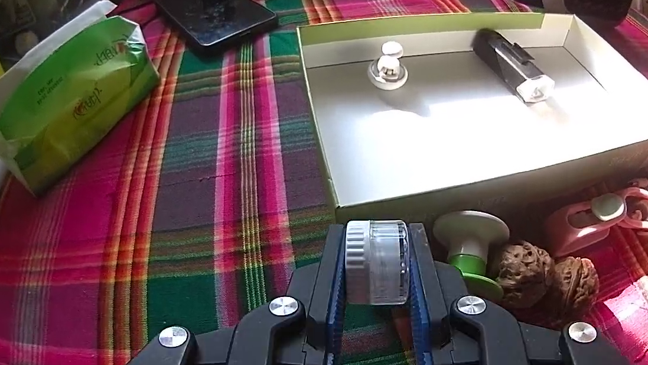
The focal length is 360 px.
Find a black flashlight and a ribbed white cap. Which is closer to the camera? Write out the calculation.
Black flashlight: pixel (515, 67), depth ≈ 23.8 cm
Ribbed white cap: pixel (357, 263), depth ≈ 10.2 cm
Depths: 10.2 < 23.8
Closer to the camera: ribbed white cap
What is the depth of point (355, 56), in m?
0.26
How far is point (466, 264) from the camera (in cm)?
13.5
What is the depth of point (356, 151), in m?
0.20
